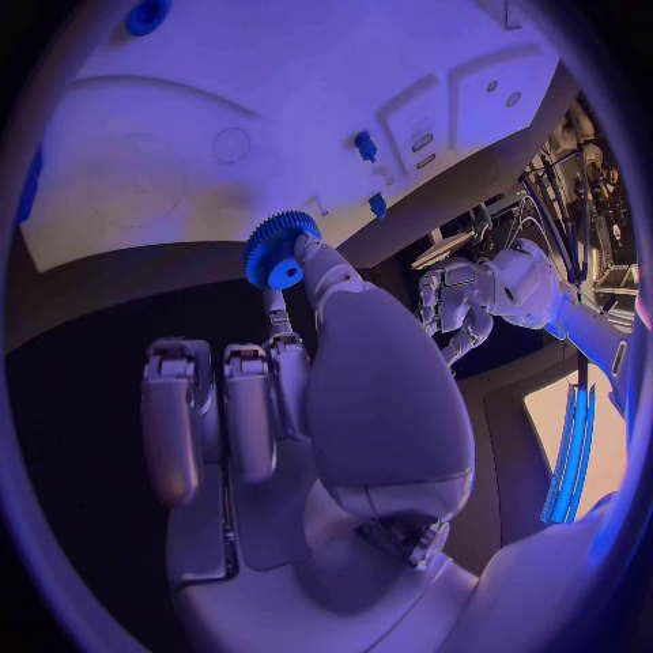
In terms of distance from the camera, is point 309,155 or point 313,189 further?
point 313,189

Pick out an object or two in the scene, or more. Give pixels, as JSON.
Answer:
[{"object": "gear", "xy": [279, 249]}]

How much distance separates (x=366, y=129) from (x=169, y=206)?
15.9 cm

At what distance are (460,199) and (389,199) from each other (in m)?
0.280

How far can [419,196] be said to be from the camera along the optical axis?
0.885 feet

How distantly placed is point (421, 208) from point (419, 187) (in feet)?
0.346

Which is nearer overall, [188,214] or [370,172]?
[188,214]

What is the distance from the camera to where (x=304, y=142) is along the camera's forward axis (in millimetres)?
109

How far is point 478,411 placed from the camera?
1.661m

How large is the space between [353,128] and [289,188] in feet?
0.232

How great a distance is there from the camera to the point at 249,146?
0.093 metres

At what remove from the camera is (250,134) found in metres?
0.085

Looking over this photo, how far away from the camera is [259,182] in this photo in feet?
0.418

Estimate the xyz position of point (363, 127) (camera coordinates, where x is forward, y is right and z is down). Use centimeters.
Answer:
(11.1, 3.4, -12.6)

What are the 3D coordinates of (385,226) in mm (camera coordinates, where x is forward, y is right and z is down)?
(358, 139, -170)

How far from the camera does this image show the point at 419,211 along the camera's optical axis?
34.1 cm

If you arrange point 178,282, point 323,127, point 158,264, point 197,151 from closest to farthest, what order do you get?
point 197,151 < point 323,127 < point 158,264 < point 178,282

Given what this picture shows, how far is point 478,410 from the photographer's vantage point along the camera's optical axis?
1678 mm
